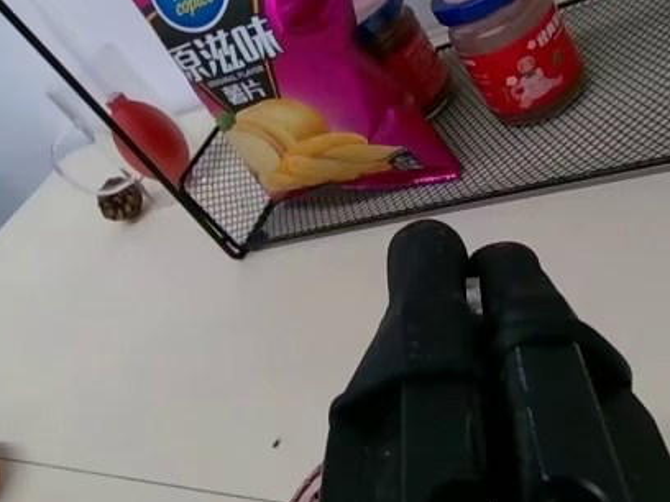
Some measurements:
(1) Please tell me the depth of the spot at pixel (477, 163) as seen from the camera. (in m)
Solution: approximately 0.358 meters
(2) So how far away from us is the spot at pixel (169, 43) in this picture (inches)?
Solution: approximately 13.4 inches
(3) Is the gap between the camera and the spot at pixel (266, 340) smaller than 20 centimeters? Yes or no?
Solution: no
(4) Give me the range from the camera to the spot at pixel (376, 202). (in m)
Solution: approximately 0.381 meters
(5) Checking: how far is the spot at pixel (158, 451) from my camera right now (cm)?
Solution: approximately 34.2 centimeters
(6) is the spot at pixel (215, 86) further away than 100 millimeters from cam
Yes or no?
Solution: yes
